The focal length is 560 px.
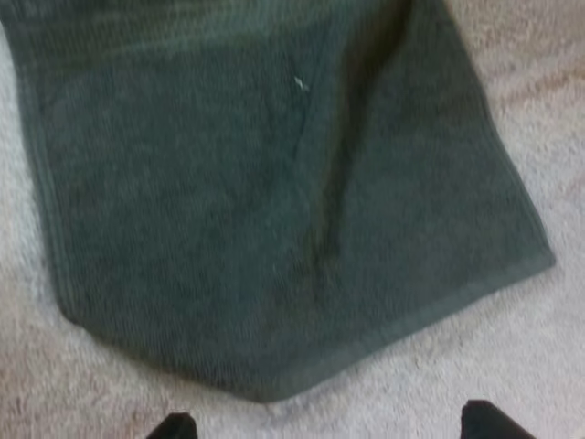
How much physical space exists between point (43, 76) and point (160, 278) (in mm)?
108

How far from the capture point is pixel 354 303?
286mm

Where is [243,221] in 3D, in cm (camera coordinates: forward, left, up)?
(27.6, 3.1, 0.4)

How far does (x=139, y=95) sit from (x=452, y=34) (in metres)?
0.183

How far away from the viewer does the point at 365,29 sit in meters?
0.307

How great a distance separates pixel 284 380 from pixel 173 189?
10.7 cm

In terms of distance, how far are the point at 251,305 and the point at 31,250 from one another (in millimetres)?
102

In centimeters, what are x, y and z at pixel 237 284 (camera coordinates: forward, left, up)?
(27.0, 3.3, -2.7)

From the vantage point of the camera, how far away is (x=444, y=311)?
0.982ft

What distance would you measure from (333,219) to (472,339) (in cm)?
10.0

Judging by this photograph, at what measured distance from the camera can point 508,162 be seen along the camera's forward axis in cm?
32.4

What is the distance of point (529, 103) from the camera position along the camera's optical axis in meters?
0.337

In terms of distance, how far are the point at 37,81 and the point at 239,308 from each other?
141 millimetres

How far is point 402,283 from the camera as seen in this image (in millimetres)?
295

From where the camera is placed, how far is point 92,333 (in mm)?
250

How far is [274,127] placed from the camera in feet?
0.944

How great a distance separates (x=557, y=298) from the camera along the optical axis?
1.051ft

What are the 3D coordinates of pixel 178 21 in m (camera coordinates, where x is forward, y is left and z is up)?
(0.279, 0.063, 0.104)
